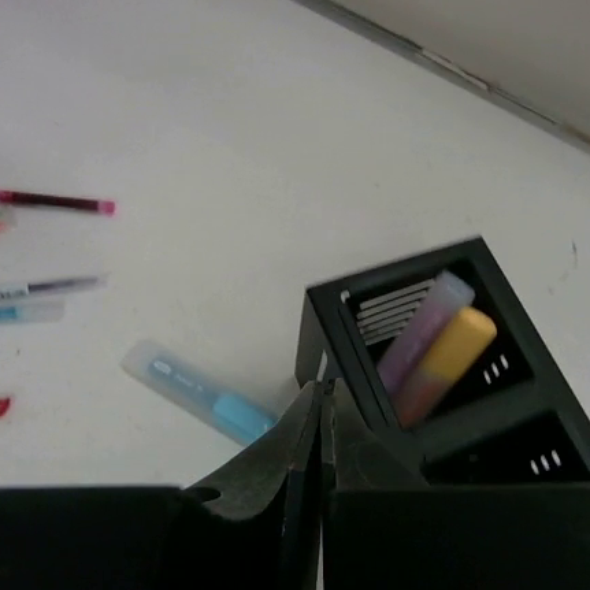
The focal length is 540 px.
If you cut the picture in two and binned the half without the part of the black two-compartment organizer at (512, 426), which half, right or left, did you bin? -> left
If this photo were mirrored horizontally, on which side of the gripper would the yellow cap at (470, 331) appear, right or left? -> left
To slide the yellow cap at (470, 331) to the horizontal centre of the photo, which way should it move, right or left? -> left
